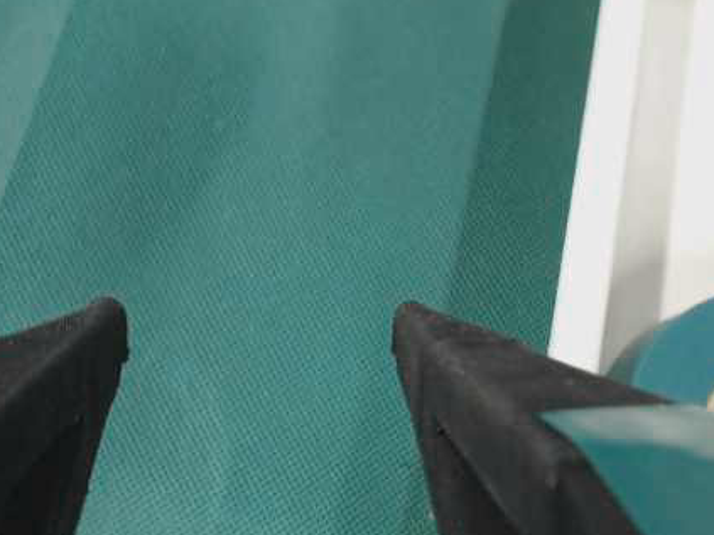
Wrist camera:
How far does the spot at pixel (259, 502) lie from the point of view of this shot?
a) 24 cm b) 42 cm
Answer: a
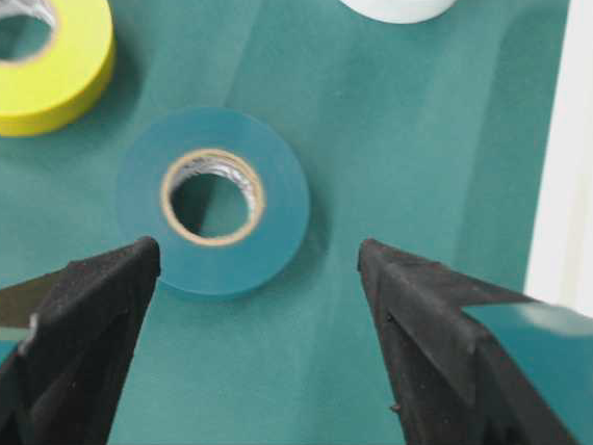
How far does the spot at pixel (8, 316) lie from the point of view of this shot?
a) 10 cm b) 5 cm
Answer: a
